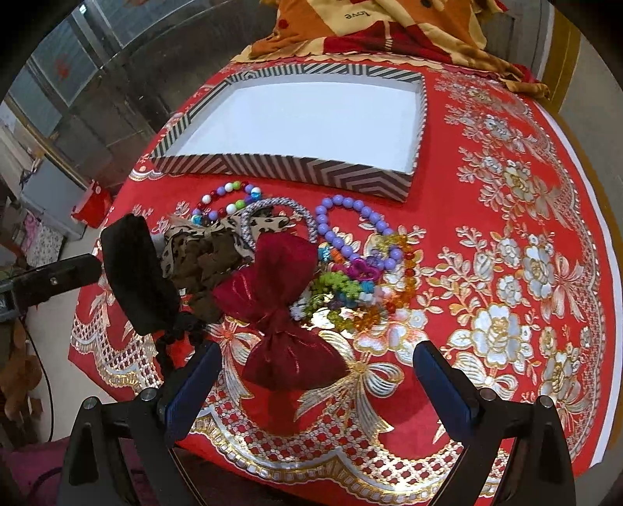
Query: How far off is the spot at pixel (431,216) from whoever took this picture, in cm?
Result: Somewhere near 18.4 centimeters.
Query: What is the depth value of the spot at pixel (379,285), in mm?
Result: That's 172 millimeters.
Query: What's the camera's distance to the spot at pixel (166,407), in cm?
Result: 6.0 centimeters from the camera.
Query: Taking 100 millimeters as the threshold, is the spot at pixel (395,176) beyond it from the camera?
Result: Yes
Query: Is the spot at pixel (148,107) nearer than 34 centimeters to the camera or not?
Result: No
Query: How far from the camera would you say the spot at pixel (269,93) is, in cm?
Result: Close to 29.5 centimeters.
